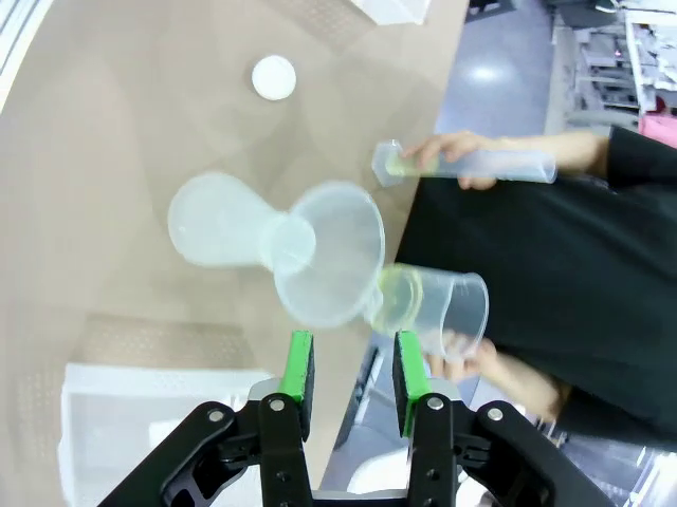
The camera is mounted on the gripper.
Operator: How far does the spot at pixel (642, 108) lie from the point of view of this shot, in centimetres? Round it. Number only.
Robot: 319
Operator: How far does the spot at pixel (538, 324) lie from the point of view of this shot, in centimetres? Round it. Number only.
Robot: 51
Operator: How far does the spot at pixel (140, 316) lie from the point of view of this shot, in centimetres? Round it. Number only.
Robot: 38
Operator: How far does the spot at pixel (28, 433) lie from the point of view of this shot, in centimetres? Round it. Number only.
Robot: 30
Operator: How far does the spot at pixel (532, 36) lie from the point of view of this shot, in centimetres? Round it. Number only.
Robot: 271
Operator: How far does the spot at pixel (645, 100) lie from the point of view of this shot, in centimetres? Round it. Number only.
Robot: 332
